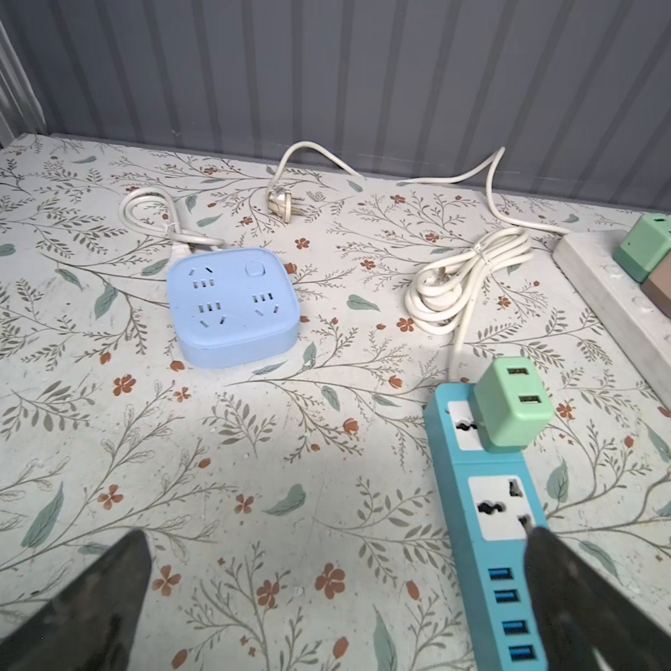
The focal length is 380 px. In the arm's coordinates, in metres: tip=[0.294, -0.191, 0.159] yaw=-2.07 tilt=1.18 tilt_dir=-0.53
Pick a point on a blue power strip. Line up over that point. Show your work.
Blue power strip: pixel (495, 524)
Spot straight below the gripper: (310, 626)
Gap right in the picture: about 0.104 m
Gap up in the picture: about 0.042 m
Picture right, in the arm's axes = (cos(yaw), sin(yaw)) = (cos(-2.07), sin(-2.07)) = (-0.479, -0.878)
Picture up, in the arm's axes = (-sin(yaw), cos(yaw)) = (0.878, -0.479)
Move = gap right * picture right + gap up * picture up = 0.104 * (-0.479, -0.878) + 0.042 * (0.878, -0.479) = (-0.013, -0.111) m
Target = tip + move = (0.294, -0.191) + (-0.013, -0.111) = (0.281, -0.302) m
Length of the move = sqrt((-0.013)^2 + (-0.111)^2) = 0.112 m
Already lined up (within 0.02 m)? 0.112 >= 0.02, so no
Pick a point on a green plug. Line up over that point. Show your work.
Green plug: pixel (511, 406)
Spot straight below the gripper: (310, 626)
Gap right in the picture: about 0.107 m
Gap up in the picture: about 0.087 m
Picture right, in the arm's axes = (cos(yaw), sin(yaw)) = (cos(-2.07), sin(-2.07)) = (-0.479, -0.878)
Picture up, in the arm's axes = (-sin(yaw), cos(yaw)) = (0.878, -0.479)
Move = gap right * picture right + gap up * picture up = 0.107 * (-0.479, -0.878) + 0.087 * (0.878, -0.479) = (0.025, -0.136) m
Target = tip + move = (0.294, -0.191) + (0.025, -0.136) = (0.319, -0.327) m
Length of the move = sqrt(0.025^2 + (-0.136)^2) = 0.138 m
Already lined up (within 0.02 m)? 0.138 >= 0.02, so no
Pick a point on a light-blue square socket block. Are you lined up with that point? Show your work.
Light-blue square socket block: pixel (232, 307)
Spot straight below the gripper: (310, 626)
Gap right in the picture: about -0.070 m
Gap up in the picture: about 0.187 m
Picture right, in the arm's axes = (cos(yaw), sin(yaw)) = (cos(-2.07), sin(-2.07)) = (-0.479, -0.878)
Picture up, in the arm's axes = (-sin(yaw), cos(yaw)) = (0.878, -0.479)
Move = gap right * picture right + gap up * picture up = -0.070 * (-0.479, -0.878) + 0.187 * (0.878, -0.479) = (0.198, -0.028) m
Target = tip + move = (0.294, -0.191) + (0.198, -0.028) = (0.492, -0.219) m
Length of the move = sqrt(0.198^2 + (-0.028)^2) = 0.200 m
Lined up (within 0.02 m)? 0.200 >= 0.02, so no
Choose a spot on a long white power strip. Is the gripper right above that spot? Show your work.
Long white power strip: pixel (612, 291)
Spot straight below the gripper: (310, 626)
Gap right in the picture: about 0.269 m
Gap up in the picture: about 0.232 m
Picture right, in the arm's axes = (cos(yaw), sin(yaw)) = (cos(-2.07), sin(-2.07)) = (-0.479, -0.878)
Picture up, in the arm's axes = (-sin(yaw), cos(yaw)) = (0.878, -0.479)
Move = gap right * picture right + gap up * picture up = 0.269 * (-0.479, -0.878) + 0.232 * (0.878, -0.479) = (0.075, -0.347) m
Target = tip + move = (0.294, -0.191) + (0.075, -0.347) = (0.369, -0.538) m
Length of the move = sqrt(0.075^2 + (-0.347)^2) = 0.355 m
Lined up (within 0.02 m)? 0.355 >= 0.02, so no
